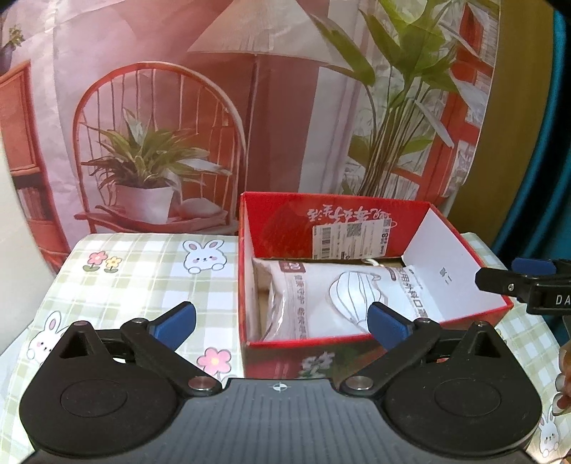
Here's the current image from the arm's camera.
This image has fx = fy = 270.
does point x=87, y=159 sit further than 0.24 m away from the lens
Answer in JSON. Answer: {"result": true}
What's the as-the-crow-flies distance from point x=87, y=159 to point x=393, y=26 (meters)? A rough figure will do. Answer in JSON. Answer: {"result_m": 0.66}
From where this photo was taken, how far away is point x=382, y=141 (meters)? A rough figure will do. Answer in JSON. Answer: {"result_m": 0.49}
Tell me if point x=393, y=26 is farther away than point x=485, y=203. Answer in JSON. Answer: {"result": false}
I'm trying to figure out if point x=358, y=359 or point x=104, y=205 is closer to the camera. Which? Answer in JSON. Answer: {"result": "point x=358, y=359"}
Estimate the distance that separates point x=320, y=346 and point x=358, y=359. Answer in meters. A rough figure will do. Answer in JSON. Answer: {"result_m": 0.04}
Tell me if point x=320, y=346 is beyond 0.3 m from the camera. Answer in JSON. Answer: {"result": false}
